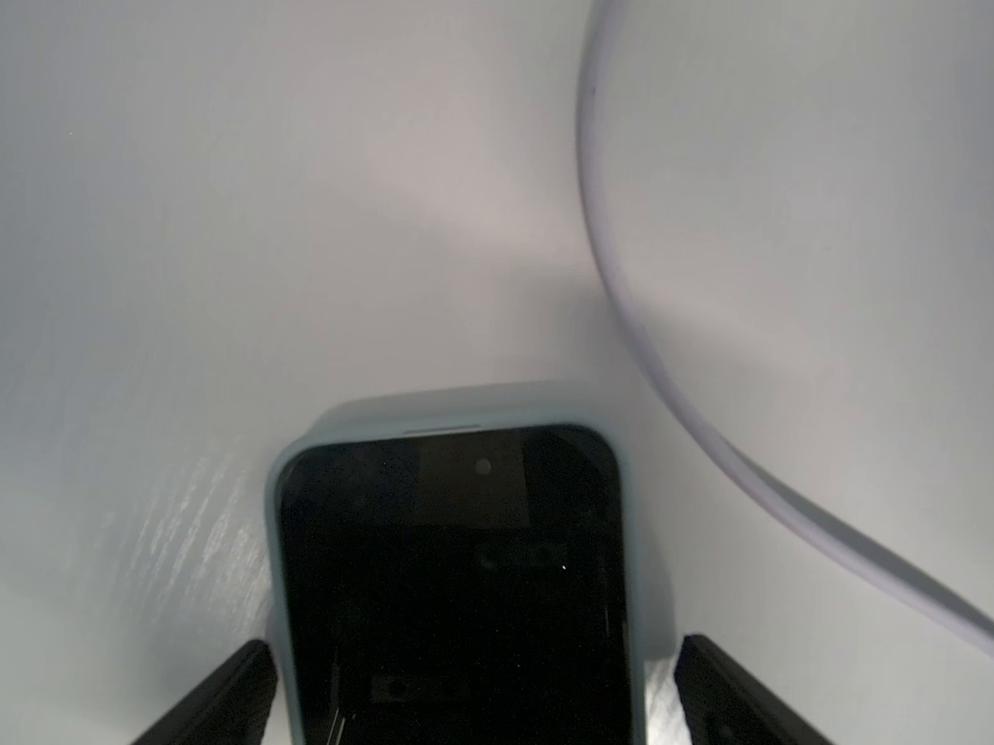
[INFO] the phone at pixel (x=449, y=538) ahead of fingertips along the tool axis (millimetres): 5
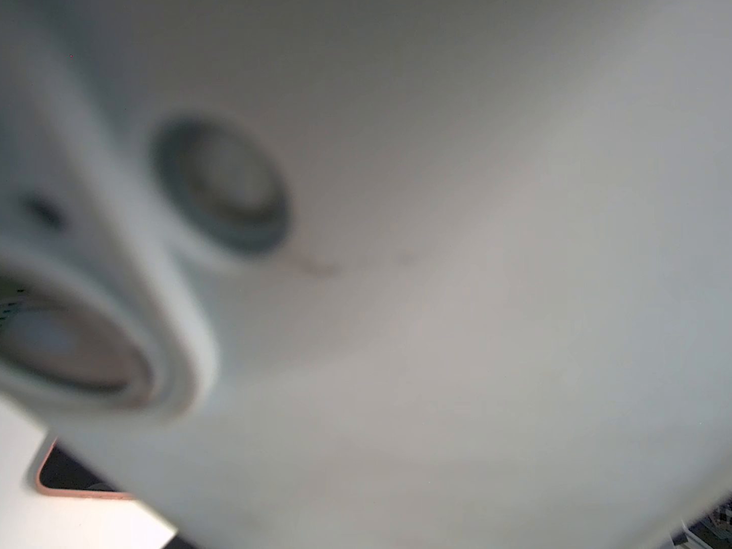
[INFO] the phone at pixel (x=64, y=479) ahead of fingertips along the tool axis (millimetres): 97
